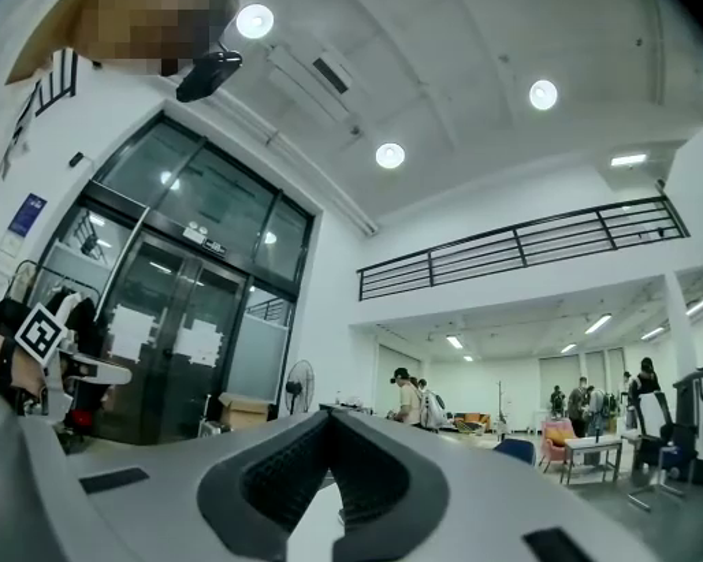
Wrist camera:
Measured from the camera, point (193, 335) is 205 centimeters away.
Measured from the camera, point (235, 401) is 183 centimeters away.
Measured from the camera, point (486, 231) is 330 centimeters away.
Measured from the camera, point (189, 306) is 210 centimeters away.
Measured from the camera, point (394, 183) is 466 centimeters away.
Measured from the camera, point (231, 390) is 222 centimeters away.
